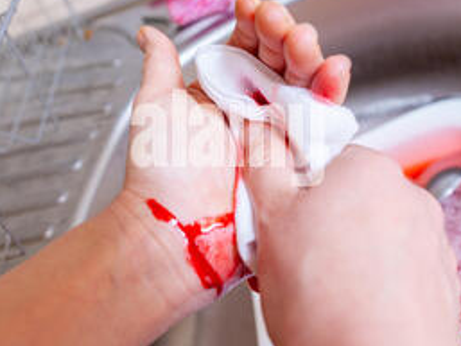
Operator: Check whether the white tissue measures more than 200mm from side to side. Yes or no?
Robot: No
